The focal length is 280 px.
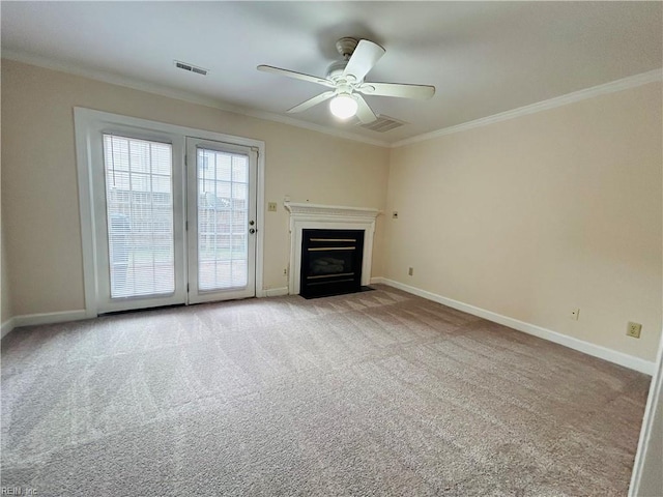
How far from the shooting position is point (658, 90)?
86.3 inches

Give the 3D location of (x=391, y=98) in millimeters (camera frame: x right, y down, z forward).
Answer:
(631, -1585, 2936)

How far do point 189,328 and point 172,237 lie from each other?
110 centimetres

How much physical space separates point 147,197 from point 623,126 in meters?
4.56

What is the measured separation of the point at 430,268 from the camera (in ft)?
13.5

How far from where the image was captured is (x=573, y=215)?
8.84 feet

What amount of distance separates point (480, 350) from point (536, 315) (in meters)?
0.93

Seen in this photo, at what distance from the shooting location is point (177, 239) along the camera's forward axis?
3.21 metres

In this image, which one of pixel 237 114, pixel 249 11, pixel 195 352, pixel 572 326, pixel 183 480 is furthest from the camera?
pixel 237 114

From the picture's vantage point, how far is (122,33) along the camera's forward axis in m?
2.04

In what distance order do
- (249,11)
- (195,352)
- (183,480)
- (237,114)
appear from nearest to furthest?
1. (183,480)
2. (249,11)
3. (195,352)
4. (237,114)

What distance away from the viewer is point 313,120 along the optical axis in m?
3.80

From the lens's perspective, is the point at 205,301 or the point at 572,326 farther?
the point at 205,301

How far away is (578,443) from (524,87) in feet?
9.17

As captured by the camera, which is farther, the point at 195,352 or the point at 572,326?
the point at 572,326

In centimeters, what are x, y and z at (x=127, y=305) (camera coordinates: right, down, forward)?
(-225, 63, 306)

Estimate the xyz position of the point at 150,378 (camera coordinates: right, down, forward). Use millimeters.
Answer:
(-1267, 912, 1943)

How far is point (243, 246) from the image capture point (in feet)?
12.0

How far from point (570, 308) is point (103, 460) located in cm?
373

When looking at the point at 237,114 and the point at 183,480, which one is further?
the point at 237,114

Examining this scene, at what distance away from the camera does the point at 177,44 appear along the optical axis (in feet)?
7.04

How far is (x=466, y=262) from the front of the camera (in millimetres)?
3635

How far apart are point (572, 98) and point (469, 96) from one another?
2.99ft
